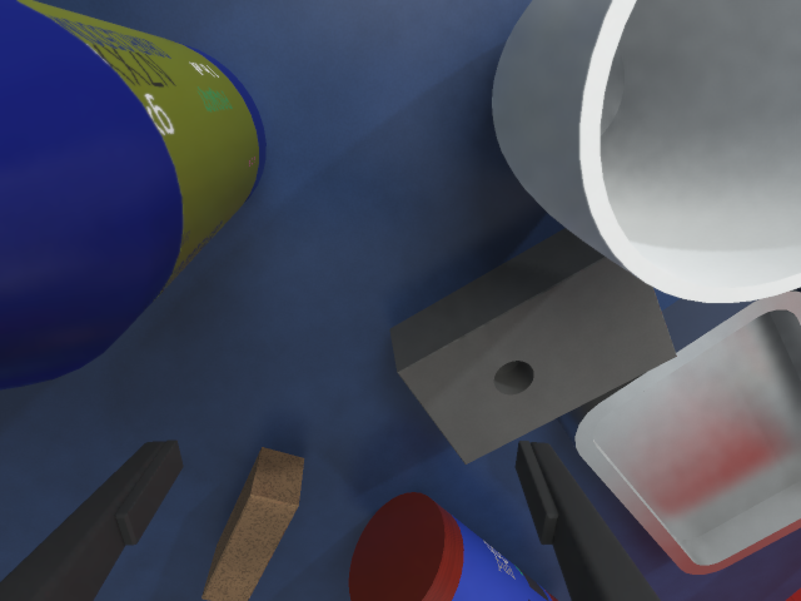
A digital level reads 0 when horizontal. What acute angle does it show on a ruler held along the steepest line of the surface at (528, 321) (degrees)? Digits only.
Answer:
0
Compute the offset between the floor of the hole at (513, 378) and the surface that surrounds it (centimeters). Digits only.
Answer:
1.5
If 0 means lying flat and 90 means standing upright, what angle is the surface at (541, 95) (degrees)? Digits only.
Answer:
89
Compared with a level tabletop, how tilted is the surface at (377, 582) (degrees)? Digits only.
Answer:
90
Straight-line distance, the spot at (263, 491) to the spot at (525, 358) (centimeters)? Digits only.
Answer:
12.7
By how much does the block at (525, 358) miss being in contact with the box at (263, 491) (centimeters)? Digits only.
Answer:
7.4
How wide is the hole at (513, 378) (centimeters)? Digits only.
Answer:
1.6
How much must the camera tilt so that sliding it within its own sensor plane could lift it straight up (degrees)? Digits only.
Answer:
64
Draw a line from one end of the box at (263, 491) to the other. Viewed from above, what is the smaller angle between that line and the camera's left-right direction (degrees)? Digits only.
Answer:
64
